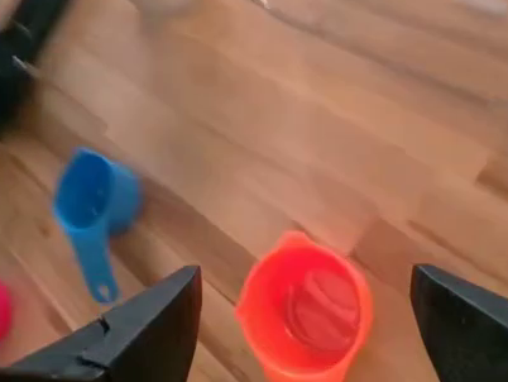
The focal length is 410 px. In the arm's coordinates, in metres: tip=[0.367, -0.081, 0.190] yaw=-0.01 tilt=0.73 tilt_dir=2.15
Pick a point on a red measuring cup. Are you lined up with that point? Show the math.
Red measuring cup: at (305, 310)
Where the gripper would land if it went straight down: (417, 296)
Offset right in the image ≈ -0.083 m
Offset up in the image ≈ -0.010 m
Image right, in the arm's axes = (cos(yaw), sin(yaw)) = (cos(-0.01), sin(-0.01)) = (1.000, -0.010)
Image up, in the arm's axes = (-sin(yaw), cos(yaw)) = (0.010, 1.000)
Move = offset right × image right + offset up × image up = -0.083 × (1.000, -0.010) + (-0.010) × (0.010, 1.000) = (-0.083, -0.009) m
New position = tip + move = (0.367, -0.081) + (-0.083, -0.009) = (0.284, -0.090) m
Distance to move = √((-0.083)² + (-0.009)²) = 0.083 m
Lined up (within 0.02 m)? 0.083 ≥ 0.02, so no
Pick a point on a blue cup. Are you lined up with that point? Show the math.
Blue cup: at (82, 199)
Where the gripper would land if it went straight down: (417, 296)
Offset right in the image ≈ -0.309 m
Offset up in the image ≈ 0.098 m
Image right, in the arm's axes = (cos(yaw), sin(yaw)) = (cos(-0.01), sin(-0.01)) = (1.000, -0.010)
Image up, in the arm's axes = (-sin(yaw), cos(yaw)) = (0.010, 1.000)
Move = offset right × image right + offset up × image up = -0.309 × (1.000, -0.010) + 0.098 × (0.010, 1.000) = (-0.308, 0.101) m
New position = tip + move = (0.367, -0.081) + (-0.308, 0.101) = (0.059, 0.020) m
Distance to move = √((-0.308)² + 0.101²) = 0.324 m
Lined up (within 0.02 m)? 0.324 ≥ 0.02, so no
